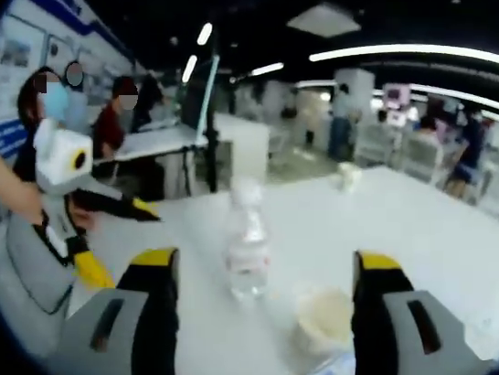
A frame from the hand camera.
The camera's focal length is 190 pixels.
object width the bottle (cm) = 4.3
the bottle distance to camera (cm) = 19.9
